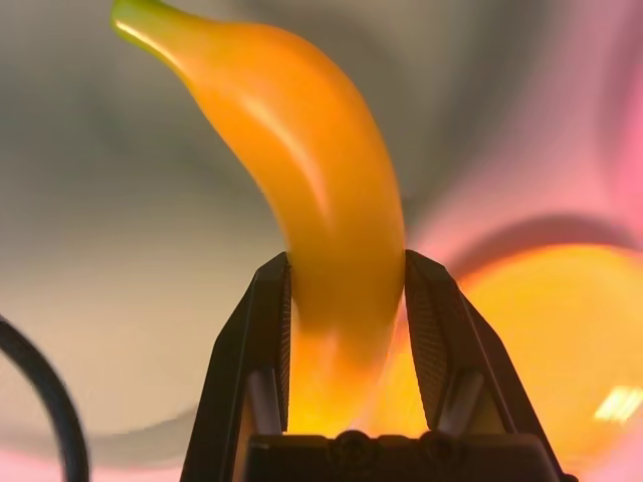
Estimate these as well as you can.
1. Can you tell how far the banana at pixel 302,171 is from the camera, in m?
0.103 meters from the camera.
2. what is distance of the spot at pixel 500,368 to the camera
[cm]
Approximately 8.2 centimeters.
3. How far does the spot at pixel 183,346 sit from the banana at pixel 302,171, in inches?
Roughly 4.8 inches in a straight line.
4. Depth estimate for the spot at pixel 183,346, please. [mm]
Somewhere near 186 millimeters.
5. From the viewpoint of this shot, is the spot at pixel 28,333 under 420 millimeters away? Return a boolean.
True
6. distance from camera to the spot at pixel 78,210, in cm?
I'd say 15.8 centimeters.
